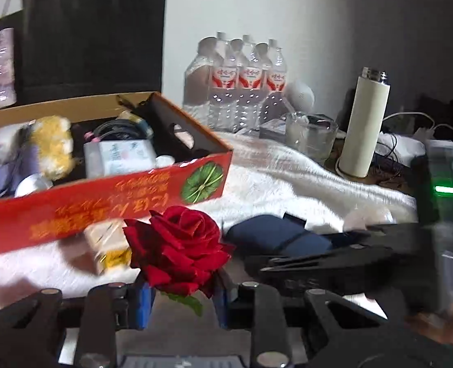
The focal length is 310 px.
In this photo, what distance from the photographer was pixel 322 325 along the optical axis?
0.074m

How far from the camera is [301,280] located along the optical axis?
0.197 meters

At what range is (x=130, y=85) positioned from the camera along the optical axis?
0.494 meters

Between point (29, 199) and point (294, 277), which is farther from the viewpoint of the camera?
point (29, 199)

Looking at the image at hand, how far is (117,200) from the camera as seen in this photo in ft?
0.956

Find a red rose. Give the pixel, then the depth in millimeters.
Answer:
(180, 246), 123 millimeters

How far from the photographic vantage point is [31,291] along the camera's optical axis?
0.217 meters

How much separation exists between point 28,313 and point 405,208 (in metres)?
0.383

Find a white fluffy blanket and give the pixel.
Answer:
[290,176]

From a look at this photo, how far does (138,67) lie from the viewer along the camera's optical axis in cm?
48.3

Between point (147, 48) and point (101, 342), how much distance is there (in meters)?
0.502

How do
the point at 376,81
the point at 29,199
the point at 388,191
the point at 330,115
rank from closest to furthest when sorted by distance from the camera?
the point at 29,199 → the point at 388,191 → the point at 376,81 → the point at 330,115

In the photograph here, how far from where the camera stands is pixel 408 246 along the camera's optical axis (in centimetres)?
18.2

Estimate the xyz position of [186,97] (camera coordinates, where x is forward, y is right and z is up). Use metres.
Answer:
(0.659, -0.084, 0.193)

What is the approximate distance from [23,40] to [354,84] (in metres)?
0.810

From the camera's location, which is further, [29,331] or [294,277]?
[294,277]

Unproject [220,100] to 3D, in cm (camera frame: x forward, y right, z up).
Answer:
(66.0, -1.0, 18.5)

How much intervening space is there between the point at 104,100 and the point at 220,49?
0.298m

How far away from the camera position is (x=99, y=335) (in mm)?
63
